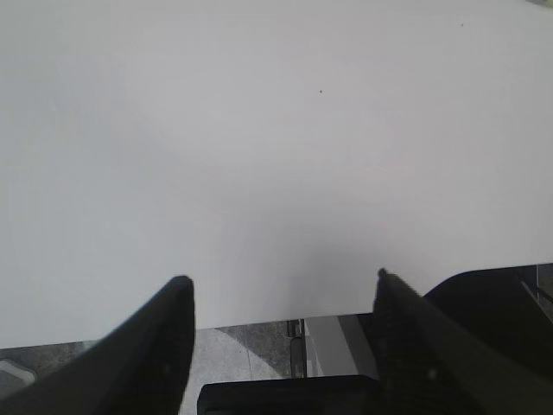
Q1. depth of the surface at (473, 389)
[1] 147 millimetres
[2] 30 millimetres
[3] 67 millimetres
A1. 3

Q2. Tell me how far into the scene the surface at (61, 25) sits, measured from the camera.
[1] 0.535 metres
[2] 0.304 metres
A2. 2

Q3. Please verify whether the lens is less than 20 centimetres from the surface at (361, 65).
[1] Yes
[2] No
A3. 2

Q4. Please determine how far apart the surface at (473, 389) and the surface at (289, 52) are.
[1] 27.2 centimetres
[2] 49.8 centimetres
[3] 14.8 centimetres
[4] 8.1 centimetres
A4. 1

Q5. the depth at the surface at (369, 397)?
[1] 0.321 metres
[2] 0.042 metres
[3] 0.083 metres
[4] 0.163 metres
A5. 1

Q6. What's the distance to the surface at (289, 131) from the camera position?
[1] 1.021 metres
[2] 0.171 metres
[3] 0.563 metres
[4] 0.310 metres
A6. 4

